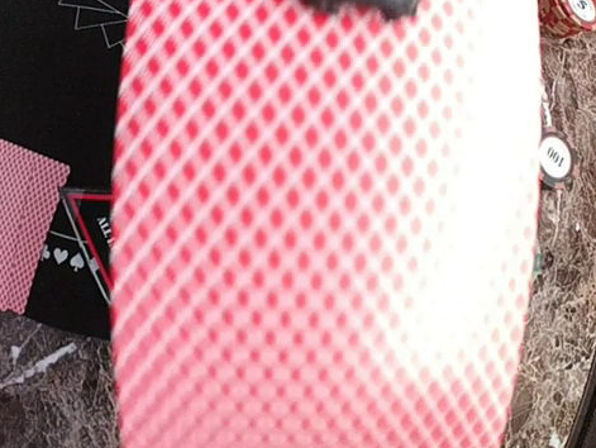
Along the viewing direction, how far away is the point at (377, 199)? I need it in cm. 6.0 centimeters
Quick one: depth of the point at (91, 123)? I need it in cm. 21.8 centimeters
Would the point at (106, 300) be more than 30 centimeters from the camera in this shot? no
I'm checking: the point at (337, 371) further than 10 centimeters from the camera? no
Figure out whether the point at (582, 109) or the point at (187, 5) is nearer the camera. the point at (187, 5)
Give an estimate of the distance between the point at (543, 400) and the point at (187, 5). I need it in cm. 29.0 centimeters
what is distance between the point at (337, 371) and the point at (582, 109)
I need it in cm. 28.8 centimeters
